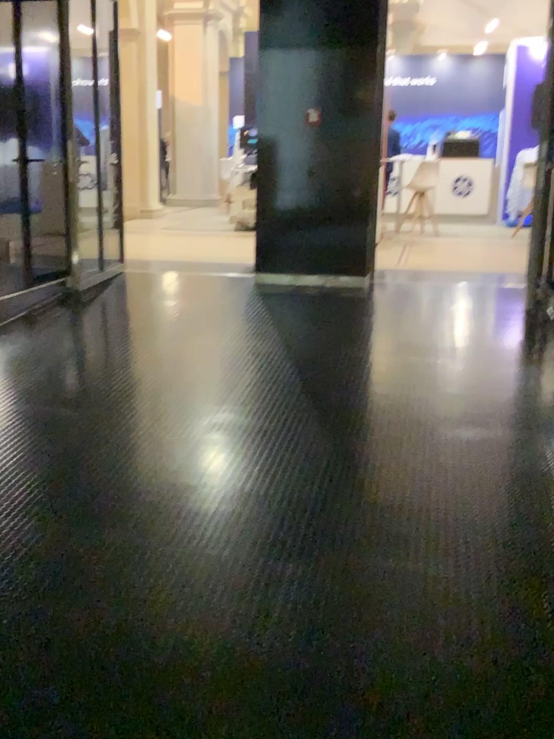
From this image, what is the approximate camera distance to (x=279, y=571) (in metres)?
2.90

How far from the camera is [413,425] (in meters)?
3.95

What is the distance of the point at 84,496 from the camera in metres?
3.51

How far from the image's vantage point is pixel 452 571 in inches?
114

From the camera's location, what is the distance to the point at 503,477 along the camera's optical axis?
136 inches

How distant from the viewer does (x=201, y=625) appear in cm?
259

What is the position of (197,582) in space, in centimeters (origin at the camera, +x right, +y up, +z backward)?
(-27, -72, -282)

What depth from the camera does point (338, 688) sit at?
238 centimetres

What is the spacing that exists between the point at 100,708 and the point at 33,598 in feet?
1.81

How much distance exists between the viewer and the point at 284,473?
3.71m

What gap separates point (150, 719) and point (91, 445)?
75.6 inches

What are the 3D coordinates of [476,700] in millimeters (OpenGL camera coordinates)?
(540, -899, -2326)

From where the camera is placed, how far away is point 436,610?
2.72 m

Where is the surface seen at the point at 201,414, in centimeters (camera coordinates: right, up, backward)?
(-39, -23, -431)
